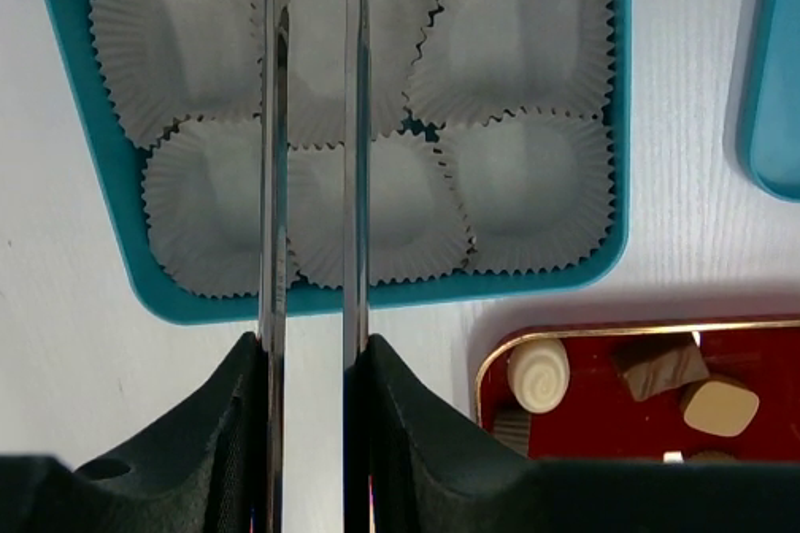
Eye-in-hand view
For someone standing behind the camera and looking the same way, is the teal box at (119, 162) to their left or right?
Left.
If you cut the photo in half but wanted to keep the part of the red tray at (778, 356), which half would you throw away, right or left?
Left.
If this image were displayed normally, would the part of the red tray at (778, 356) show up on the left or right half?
Right.
